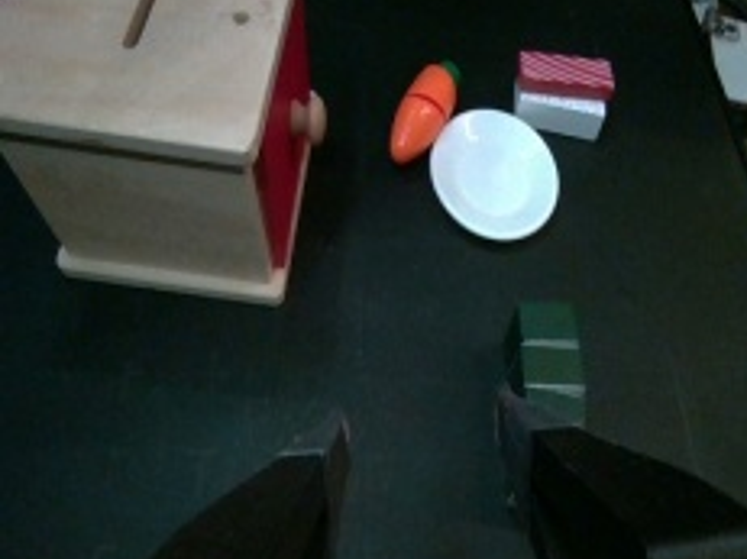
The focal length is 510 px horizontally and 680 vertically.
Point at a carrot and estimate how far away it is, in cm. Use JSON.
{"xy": [425, 111], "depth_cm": 41.4}
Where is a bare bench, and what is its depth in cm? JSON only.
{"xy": [292, 382], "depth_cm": 33.3}
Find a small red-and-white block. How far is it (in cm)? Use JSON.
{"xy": [567, 88], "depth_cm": 43.8}
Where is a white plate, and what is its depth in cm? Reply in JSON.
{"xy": [496, 176], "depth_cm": 41.8}
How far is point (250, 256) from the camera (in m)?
0.326
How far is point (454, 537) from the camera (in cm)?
30.6
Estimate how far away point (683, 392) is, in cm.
35.5
